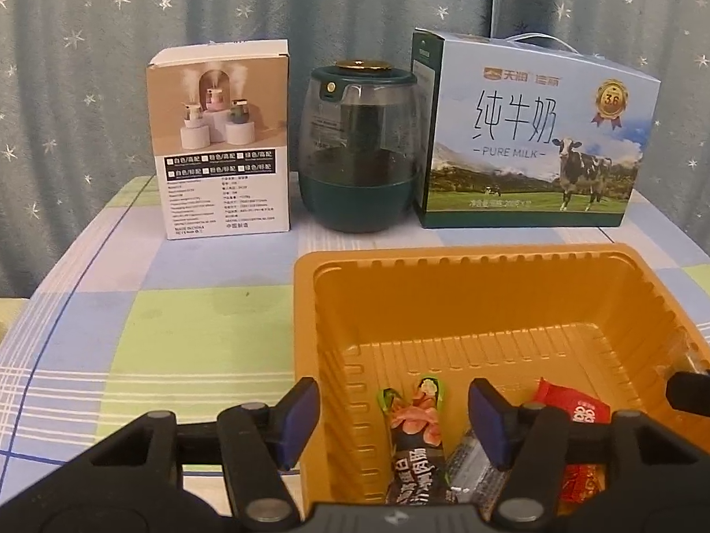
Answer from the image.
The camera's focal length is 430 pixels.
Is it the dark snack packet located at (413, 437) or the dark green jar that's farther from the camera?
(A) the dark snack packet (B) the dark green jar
(B) the dark green jar
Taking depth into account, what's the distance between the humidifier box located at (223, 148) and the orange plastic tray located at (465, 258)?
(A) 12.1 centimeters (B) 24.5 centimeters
(B) 24.5 centimeters
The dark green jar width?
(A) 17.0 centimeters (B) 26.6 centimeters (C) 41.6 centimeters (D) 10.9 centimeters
(D) 10.9 centimeters
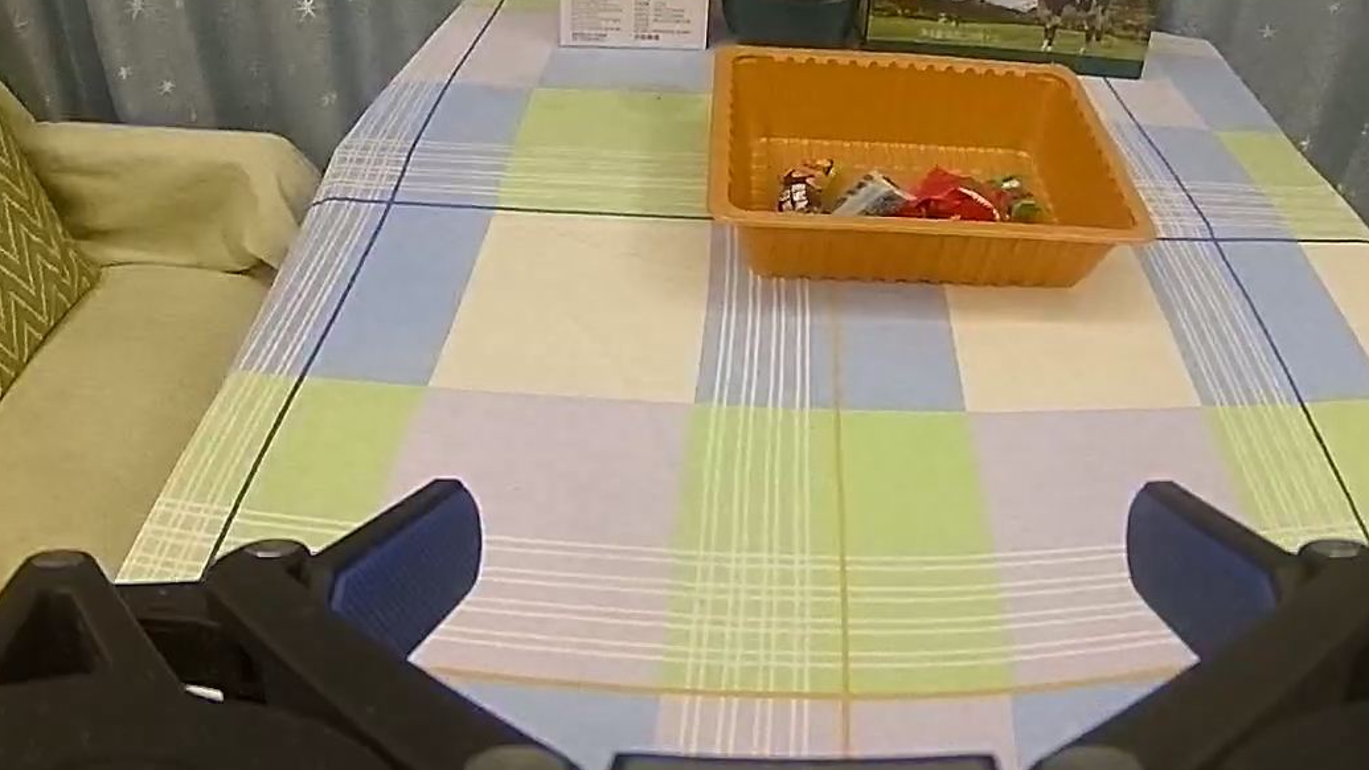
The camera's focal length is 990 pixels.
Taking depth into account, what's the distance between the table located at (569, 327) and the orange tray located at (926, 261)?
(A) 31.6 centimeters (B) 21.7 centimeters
(B) 21.7 centimeters
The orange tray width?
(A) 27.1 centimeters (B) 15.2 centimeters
(A) 27.1 centimeters
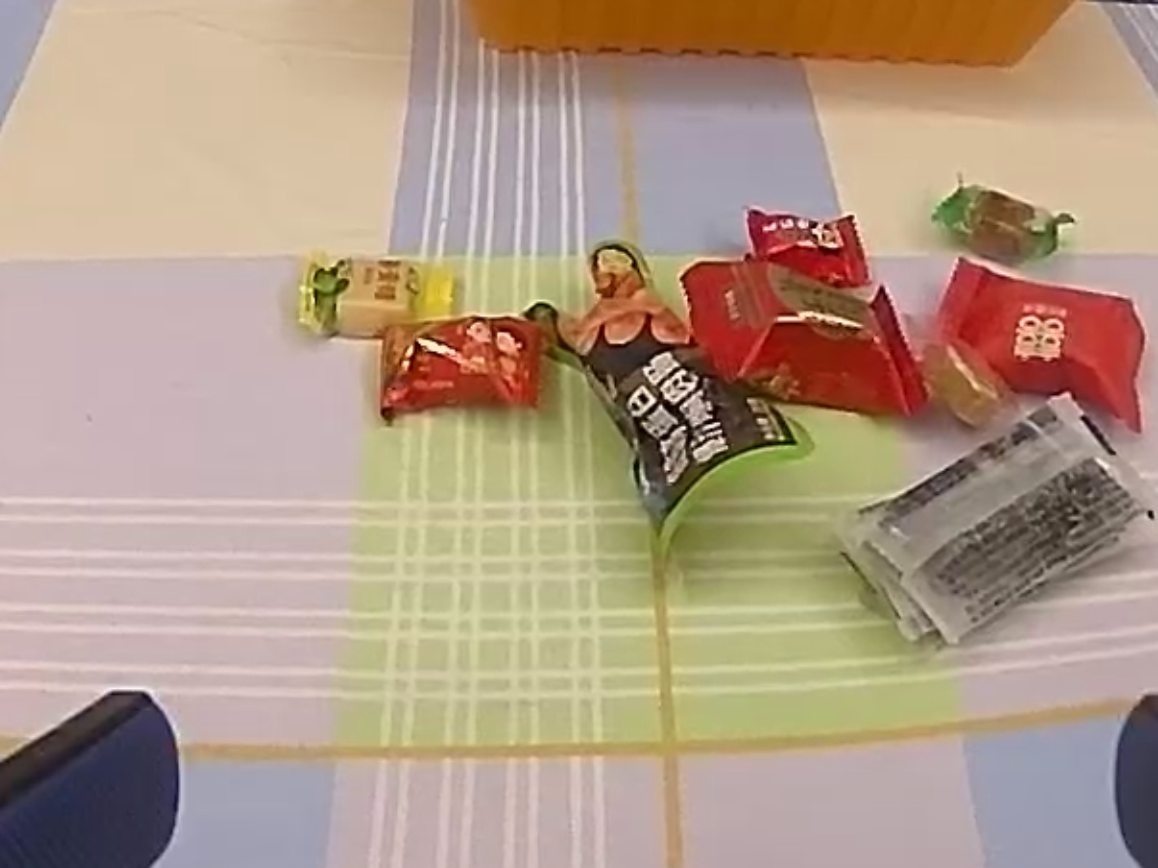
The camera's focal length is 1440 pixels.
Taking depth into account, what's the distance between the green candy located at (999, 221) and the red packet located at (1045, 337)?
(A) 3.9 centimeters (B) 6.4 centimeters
(B) 6.4 centimeters
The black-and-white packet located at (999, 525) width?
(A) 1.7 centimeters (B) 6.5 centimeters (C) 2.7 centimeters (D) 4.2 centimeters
(D) 4.2 centimeters
